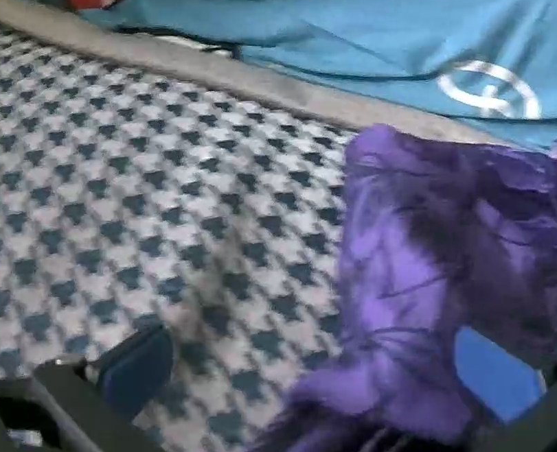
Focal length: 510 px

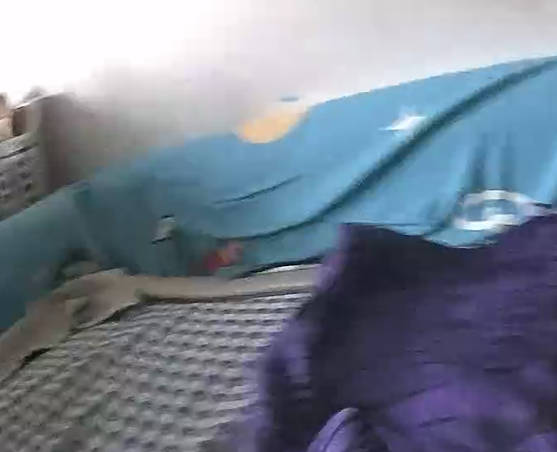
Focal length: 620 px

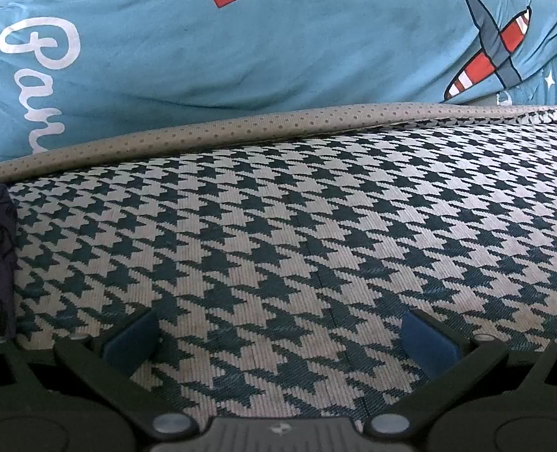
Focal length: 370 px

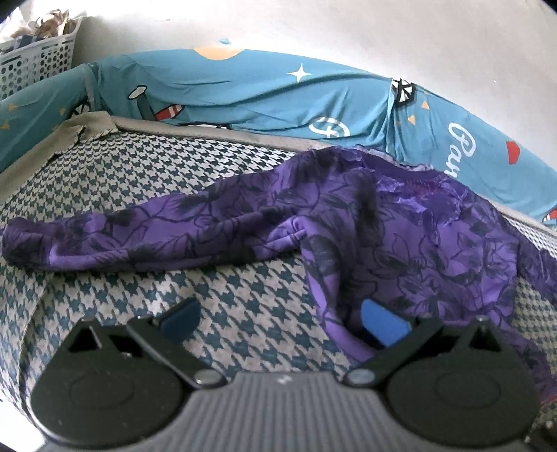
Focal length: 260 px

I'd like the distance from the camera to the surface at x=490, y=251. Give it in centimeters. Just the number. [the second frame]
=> 46.1
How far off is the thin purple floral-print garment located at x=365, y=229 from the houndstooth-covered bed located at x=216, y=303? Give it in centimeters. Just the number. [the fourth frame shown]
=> 19.4
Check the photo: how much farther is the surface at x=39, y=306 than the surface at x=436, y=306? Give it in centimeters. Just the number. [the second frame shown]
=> 35.5
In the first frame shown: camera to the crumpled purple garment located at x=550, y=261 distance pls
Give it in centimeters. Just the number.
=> 24.4
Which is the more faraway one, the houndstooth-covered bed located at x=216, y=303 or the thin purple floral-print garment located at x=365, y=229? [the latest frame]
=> thin purple floral-print garment
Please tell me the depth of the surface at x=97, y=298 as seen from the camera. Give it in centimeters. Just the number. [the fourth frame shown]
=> 19.6
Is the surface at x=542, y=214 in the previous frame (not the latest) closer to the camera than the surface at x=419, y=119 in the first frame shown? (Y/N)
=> Y.
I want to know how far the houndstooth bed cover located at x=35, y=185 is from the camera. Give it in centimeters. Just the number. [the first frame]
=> 25.5
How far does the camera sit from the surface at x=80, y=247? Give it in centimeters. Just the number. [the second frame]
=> 80.6
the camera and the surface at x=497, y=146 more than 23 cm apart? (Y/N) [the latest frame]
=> Y.
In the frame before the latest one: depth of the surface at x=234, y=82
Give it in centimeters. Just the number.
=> 28.5
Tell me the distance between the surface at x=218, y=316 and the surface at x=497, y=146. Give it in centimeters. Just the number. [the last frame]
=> 64.4
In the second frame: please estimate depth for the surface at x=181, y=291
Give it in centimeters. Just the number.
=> 71.0
